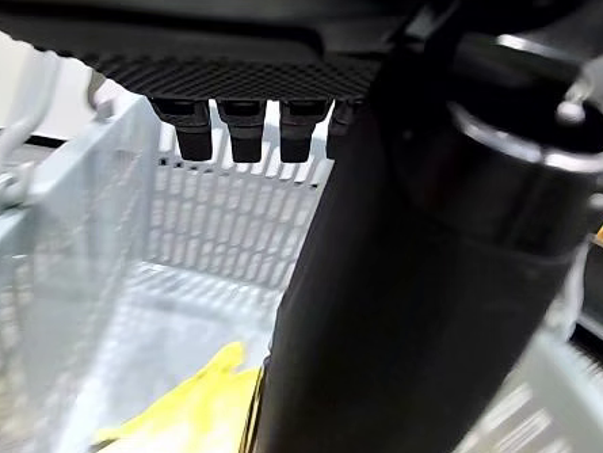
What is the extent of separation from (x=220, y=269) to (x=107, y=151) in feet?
0.619

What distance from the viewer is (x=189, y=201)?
1.184 feet

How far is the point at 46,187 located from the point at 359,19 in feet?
0.580

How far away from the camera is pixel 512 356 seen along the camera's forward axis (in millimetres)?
66

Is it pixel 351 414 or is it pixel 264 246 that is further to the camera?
pixel 264 246

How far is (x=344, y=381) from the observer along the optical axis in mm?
78

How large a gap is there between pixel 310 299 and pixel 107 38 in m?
0.056

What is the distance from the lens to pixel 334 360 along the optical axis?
77mm

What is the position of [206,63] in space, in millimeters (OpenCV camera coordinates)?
(-16, -28, 68)

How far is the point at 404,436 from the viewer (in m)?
0.076

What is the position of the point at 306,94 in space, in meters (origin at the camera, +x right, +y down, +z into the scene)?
(0.001, -0.027, 0.084)

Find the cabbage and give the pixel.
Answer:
(172, 452)

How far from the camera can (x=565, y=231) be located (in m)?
0.054

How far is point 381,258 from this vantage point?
6.3cm

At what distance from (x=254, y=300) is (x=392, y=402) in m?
0.334

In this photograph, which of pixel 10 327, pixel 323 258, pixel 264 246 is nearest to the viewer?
pixel 323 258

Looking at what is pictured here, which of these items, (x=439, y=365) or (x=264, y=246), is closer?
(x=439, y=365)

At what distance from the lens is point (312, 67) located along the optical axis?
2.66 inches
